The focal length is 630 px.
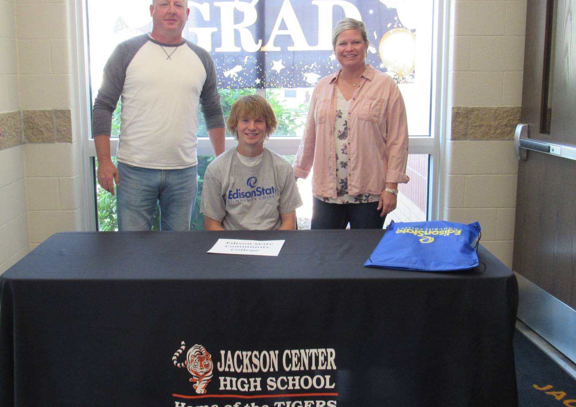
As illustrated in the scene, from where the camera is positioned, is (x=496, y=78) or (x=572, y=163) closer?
(x=572, y=163)

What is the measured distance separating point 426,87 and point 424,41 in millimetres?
256

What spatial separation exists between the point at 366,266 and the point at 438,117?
1823 millimetres

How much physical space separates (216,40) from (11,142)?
1183 mm

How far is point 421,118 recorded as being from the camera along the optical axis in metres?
3.55

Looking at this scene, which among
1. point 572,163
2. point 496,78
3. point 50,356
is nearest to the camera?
point 50,356

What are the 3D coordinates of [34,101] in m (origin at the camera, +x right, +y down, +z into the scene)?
(-1.33, -0.53, 3.24)

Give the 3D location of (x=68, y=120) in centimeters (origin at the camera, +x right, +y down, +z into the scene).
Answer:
(-115, -44, 325)

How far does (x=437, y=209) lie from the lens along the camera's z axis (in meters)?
3.54

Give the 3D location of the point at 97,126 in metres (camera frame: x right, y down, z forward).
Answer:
(-0.86, -0.35, 2.80)

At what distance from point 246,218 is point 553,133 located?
4.88 ft

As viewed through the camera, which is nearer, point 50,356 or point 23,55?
point 50,356

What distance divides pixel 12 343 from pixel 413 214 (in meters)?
2.45

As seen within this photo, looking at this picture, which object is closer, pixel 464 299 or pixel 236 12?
pixel 464 299

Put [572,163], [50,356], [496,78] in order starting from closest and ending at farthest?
[50,356] < [572,163] < [496,78]

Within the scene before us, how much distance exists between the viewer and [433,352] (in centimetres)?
186

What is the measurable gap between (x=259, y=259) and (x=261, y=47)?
173 centimetres

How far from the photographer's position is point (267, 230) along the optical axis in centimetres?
236

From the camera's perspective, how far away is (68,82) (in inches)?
127

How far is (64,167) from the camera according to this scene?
329 centimetres

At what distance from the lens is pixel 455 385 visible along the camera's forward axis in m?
1.88

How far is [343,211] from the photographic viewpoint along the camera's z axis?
286 centimetres

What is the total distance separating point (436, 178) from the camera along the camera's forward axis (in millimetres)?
3550
